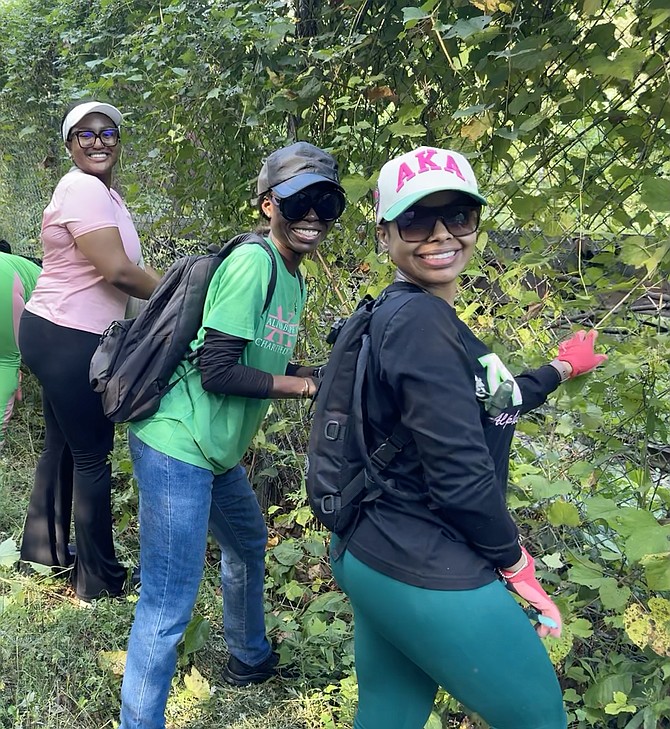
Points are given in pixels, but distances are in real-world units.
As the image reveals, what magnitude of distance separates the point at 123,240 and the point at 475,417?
1800 mm

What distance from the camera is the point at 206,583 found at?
118 inches

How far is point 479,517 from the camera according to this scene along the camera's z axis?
1.34 m

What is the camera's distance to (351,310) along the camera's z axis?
2.56m

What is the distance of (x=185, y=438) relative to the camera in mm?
1983

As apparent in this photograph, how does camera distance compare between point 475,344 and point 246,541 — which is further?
point 246,541

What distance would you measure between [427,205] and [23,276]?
105 inches

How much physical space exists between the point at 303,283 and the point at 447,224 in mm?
835

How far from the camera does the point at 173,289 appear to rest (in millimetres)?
2016

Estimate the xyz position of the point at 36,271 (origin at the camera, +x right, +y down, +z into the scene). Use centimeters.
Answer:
(-151, -47, 356)

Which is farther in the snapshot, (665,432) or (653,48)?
(665,432)

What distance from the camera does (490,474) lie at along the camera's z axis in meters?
1.34

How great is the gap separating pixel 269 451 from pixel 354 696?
1163mm

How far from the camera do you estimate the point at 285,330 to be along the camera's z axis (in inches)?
80.4

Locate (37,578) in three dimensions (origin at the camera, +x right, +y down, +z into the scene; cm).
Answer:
(-129, 93, 305)

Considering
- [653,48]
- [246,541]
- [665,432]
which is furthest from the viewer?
[246,541]

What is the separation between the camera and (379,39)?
214 centimetres

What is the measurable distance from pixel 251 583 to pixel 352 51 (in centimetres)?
178

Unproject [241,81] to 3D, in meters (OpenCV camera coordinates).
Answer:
(-0.35, -1.07, 2.67)

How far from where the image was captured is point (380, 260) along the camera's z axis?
6.97ft

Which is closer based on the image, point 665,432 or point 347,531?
point 347,531

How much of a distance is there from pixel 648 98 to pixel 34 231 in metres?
4.89

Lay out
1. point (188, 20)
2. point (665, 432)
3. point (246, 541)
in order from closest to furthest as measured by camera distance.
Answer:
1. point (665, 432)
2. point (246, 541)
3. point (188, 20)
